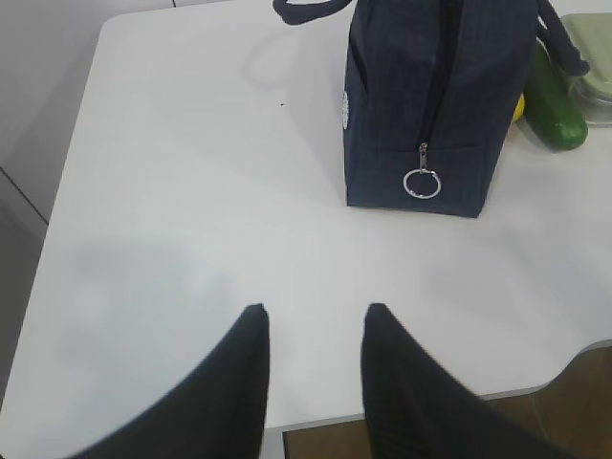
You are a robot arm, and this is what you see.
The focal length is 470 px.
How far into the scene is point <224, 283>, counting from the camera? Close to 30.8 cm.
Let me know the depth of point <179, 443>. Approximately 6.4 cm.
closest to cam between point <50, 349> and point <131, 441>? Point <131, 441> is closer.
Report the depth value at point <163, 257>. Close to 32.4 cm.
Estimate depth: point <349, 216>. Looks like 33.4 cm.
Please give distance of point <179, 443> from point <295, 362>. My estimate is 21.6 cm.
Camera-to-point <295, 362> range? It's about 27.3 cm away.
